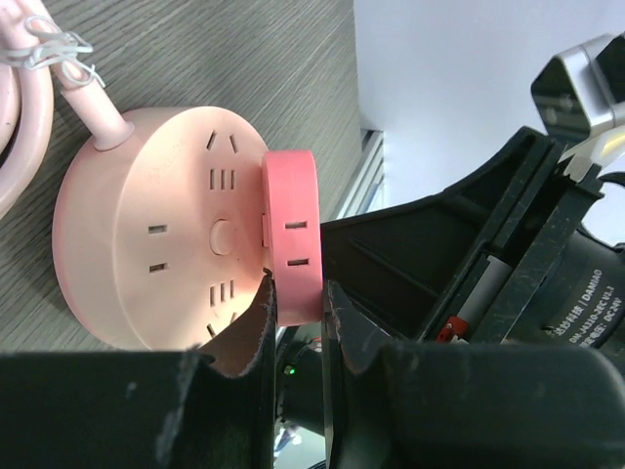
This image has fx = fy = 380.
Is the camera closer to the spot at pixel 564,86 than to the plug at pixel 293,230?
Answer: No.
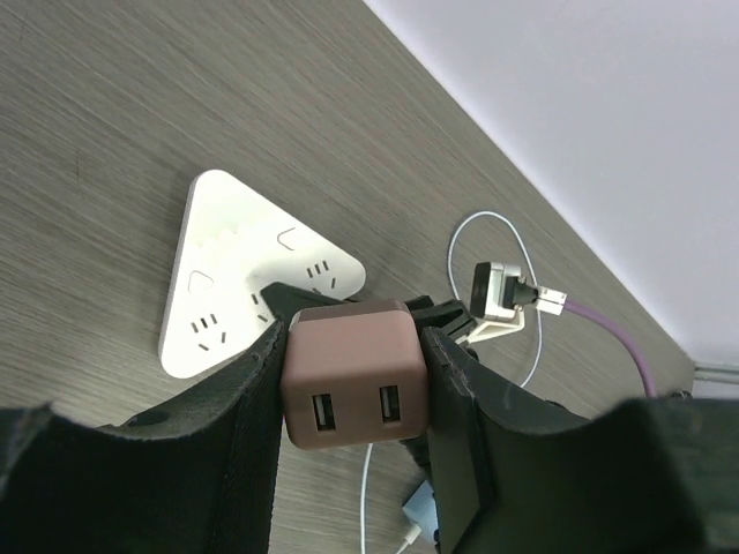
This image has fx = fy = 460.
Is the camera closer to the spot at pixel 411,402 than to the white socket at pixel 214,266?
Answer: Yes.
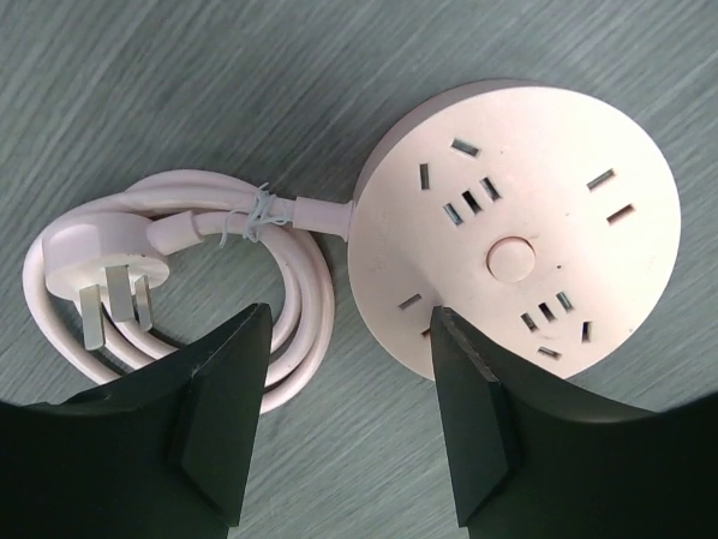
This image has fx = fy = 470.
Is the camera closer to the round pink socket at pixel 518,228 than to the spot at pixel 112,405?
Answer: No.
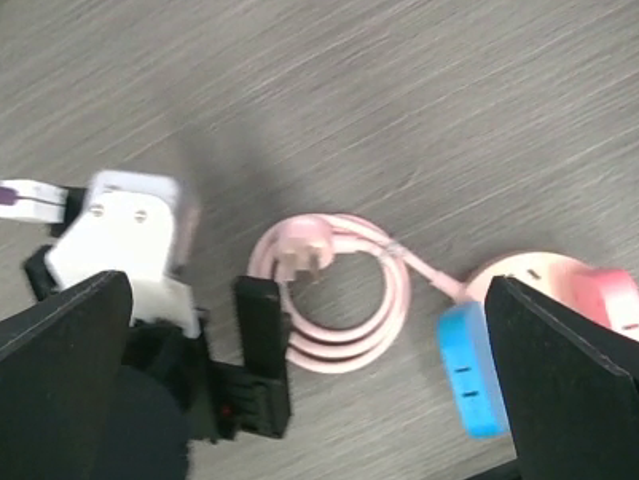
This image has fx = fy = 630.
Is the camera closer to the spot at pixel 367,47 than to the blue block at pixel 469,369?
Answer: No.
